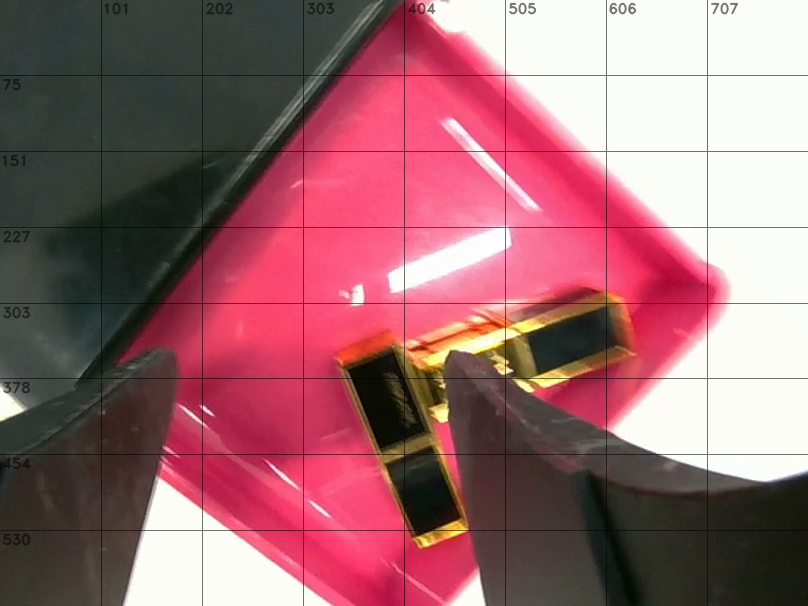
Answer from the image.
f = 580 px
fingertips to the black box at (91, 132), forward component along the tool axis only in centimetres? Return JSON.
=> {"estimate_cm": 6.2}
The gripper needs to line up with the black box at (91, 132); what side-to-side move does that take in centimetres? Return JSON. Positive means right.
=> {"right_cm": -6.5}
